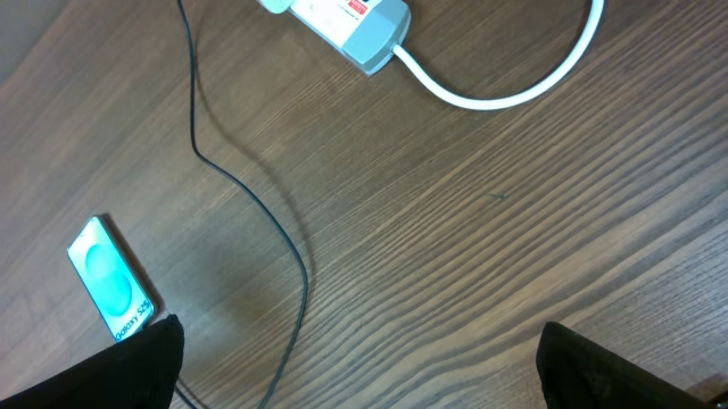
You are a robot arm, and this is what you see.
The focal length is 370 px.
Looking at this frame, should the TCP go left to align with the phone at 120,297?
Yes.
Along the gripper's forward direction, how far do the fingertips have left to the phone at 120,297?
Approx. 25.5 centimeters.
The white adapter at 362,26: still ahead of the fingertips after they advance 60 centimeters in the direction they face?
No.
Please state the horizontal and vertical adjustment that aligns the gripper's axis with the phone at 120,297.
Left: 27.1 centimeters, then down: 19.4 centimeters.
